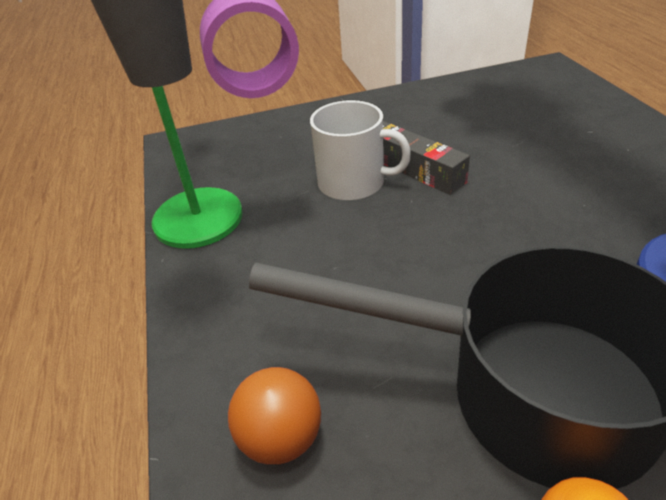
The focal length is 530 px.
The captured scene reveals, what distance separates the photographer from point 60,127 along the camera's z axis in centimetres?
231.9

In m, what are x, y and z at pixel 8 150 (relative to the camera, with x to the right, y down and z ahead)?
(-1.337, -0.410, 2.202)

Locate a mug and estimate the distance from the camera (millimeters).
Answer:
(353, 153), 642 millimeters

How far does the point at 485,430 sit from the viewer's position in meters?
0.409

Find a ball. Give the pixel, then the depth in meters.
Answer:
(274, 416), 0.386 meters

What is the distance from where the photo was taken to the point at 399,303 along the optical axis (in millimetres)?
409

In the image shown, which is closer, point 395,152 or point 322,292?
point 322,292

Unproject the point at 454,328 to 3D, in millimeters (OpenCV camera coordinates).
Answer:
(93, 60, 407)

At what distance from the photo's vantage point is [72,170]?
2.041 meters

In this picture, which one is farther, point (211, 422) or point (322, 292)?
point (211, 422)

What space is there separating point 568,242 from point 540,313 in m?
0.133

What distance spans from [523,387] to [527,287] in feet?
0.290

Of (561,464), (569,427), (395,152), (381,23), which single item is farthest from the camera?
(381,23)

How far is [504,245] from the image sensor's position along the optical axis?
600 millimetres

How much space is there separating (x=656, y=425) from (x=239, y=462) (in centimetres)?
30.0

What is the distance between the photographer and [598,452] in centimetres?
35.1

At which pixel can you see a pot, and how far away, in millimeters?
[546,350], 485 millimeters

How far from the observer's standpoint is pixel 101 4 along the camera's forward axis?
0.375 metres

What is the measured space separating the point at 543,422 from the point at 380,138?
406mm

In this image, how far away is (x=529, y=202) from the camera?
0.654 m
